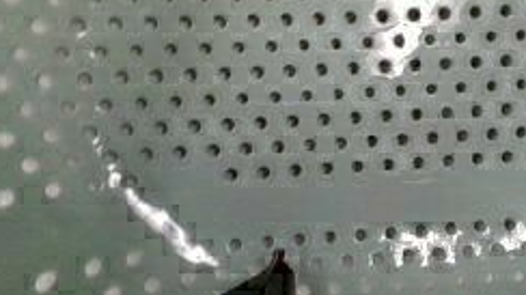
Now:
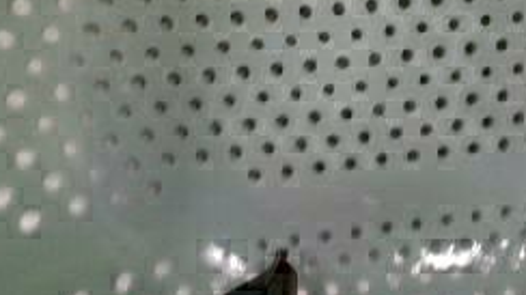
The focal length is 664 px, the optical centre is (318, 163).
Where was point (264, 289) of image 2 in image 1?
on the gripper
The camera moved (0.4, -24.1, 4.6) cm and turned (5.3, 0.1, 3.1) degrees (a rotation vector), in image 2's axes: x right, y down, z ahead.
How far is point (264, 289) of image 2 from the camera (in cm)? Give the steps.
Match in image 1: it moves with the camera, so can't triangulate
Depth ≈ 13.7 cm
